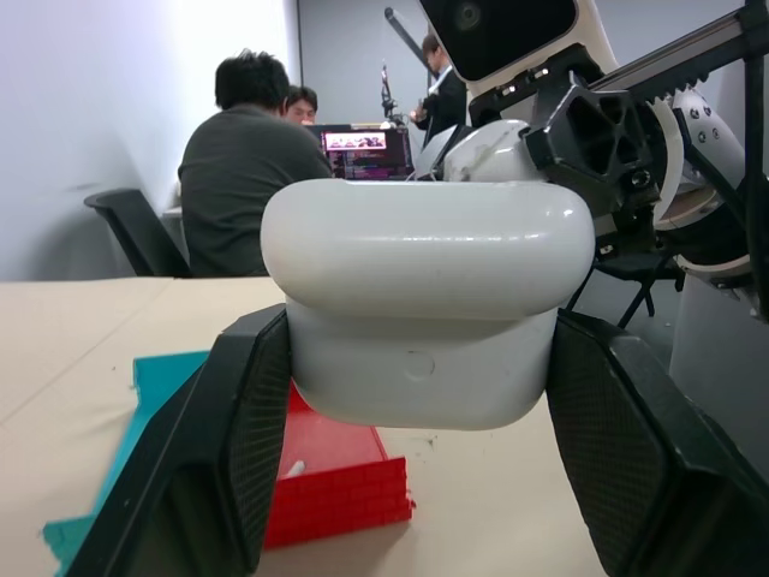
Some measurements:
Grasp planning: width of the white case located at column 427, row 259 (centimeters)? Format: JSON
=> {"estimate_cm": 5.0}
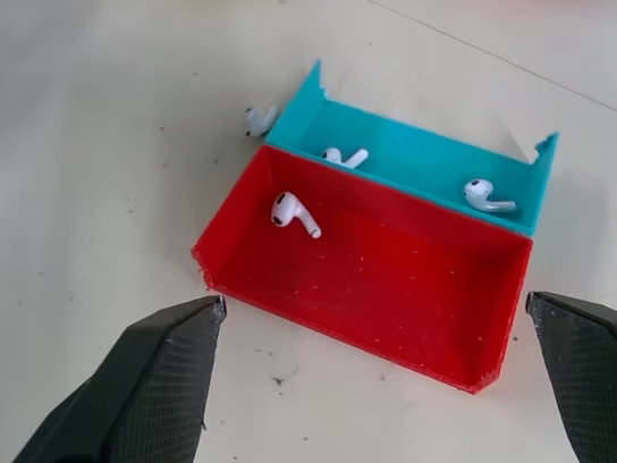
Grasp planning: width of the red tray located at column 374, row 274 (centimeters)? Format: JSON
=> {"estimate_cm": 8.5}
